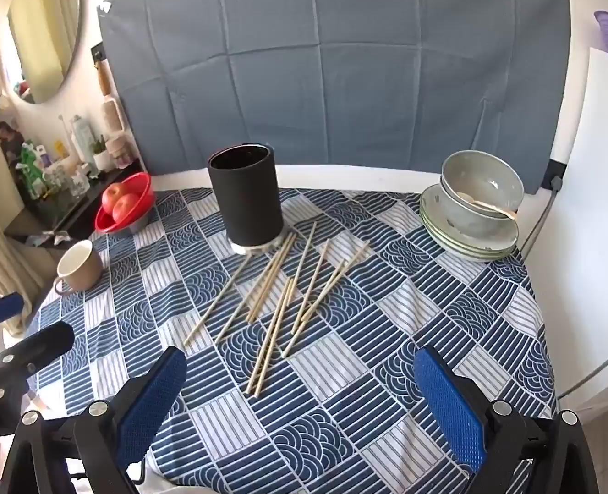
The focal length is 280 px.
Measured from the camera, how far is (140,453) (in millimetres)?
59

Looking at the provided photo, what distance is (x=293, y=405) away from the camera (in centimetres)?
29.6

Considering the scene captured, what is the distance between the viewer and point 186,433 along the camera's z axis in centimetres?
27.0

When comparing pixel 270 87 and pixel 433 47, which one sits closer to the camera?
pixel 433 47

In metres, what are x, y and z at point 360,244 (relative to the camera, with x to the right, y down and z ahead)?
(0.099, -0.006, 0.492)

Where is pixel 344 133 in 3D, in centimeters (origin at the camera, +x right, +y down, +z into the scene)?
(9.6, -26.8, 62.6)

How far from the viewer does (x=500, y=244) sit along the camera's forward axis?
0.399m

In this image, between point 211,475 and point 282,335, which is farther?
point 282,335

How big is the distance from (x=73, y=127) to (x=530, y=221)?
4.753ft

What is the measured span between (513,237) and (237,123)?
2.168 feet

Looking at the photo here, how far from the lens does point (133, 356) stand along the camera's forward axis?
13.79 inches

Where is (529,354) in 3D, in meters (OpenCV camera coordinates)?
(0.336, 0.148, 0.295)

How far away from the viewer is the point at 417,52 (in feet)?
1.484

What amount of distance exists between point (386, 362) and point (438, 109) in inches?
21.05

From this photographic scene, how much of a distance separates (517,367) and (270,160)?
19.03 inches

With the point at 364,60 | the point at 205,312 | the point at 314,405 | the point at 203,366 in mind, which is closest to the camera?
the point at 314,405

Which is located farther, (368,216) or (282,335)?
(368,216)

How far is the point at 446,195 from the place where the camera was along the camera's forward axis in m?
0.418

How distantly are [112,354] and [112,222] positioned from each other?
1.201ft

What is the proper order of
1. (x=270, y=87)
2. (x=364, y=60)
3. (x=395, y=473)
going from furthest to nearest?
(x=270, y=87) → (x=364, y=60) → (x=395, y=473)

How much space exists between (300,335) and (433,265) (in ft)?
0.824

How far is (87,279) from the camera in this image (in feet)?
1.441

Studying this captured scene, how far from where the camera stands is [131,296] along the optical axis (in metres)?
0.437
